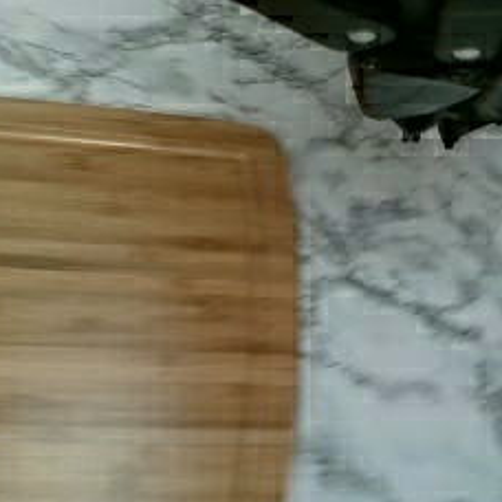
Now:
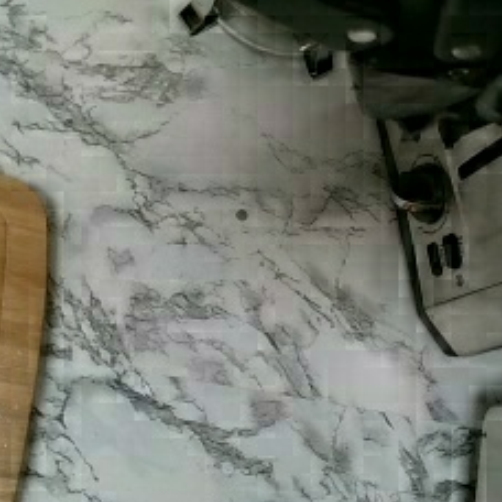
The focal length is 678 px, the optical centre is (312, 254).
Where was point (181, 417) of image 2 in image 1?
[401, 301]
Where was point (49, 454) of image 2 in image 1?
[308, 339]
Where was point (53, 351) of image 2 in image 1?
[300, 258]
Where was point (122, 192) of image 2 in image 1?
[326, 124]
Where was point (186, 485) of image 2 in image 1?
[417, 351]
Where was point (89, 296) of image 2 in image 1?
[316, 212]
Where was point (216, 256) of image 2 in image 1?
[409, 166]
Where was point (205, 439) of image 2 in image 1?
[423, 317]
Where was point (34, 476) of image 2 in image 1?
[301, 356]
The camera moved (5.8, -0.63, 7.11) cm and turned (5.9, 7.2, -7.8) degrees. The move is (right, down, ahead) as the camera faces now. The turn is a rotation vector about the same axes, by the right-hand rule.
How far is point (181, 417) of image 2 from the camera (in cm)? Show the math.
Match in image 1: (401, 301)
Lens distortion: small
Without the rotation = (401, 301) rotated by (-5.9, -7.2, 7.8) degrees = (304, 377)
Parallax in x = 304 − 181 = 123 px
Pixels from centre = 304 − 312 = -8 px
Depth = (focal length × move right − pixels from centre × move ahead) ÷ parallax = (678 × 5.8 − (-8) × 7.11) ÷ 123 = (3932.4 − (-56.88)) ÷ 123 = 3989.28 ÷ 123 = 32.4 cm
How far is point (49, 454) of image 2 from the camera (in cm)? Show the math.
Match in image 1: (308, 339)
Lens distortion: small
Without the rotation = (308, 339) rotated by (-5.9, -7.2, 7.8) degrees = (205, 405)
Parallax in x = 205 − 49 = 156 px
Pixels from centre = 205 − 312 = -107 px
Depth = (focal length × move right − pixels from centre × move ahead) ÷ parallax = (678 × 5.8 − (-107) × 7.11) ÷ 156 = (3932.4 − (-760.77)) ÷ 156 = 4693.17 ÷ 156 = 30.1 cm
